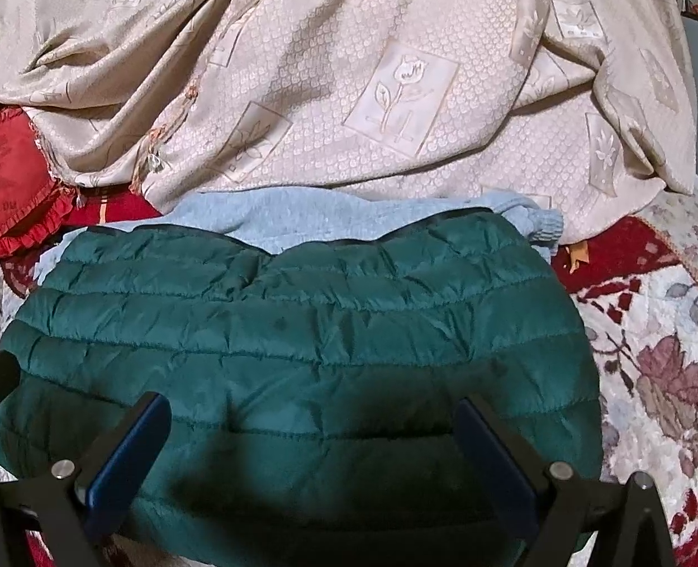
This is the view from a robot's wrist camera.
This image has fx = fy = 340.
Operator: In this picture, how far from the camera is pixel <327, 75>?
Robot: About 17.6in.
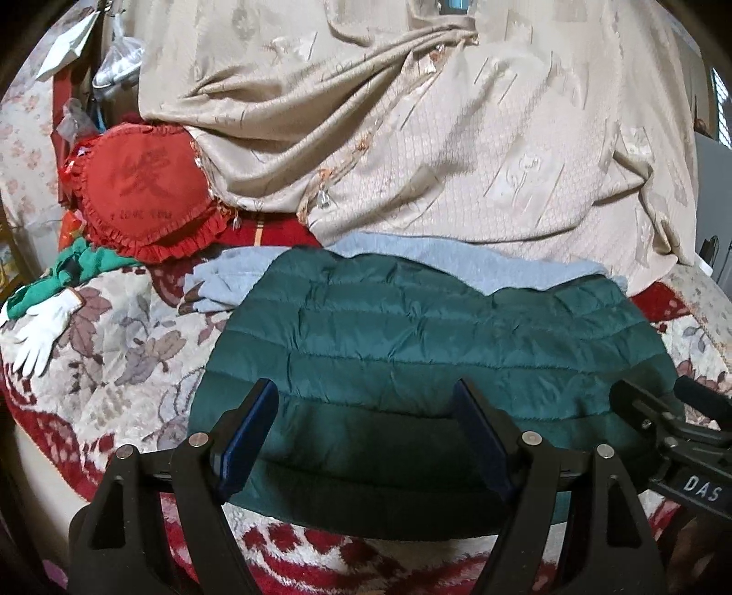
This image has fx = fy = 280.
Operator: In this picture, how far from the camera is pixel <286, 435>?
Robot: About 5.9in.
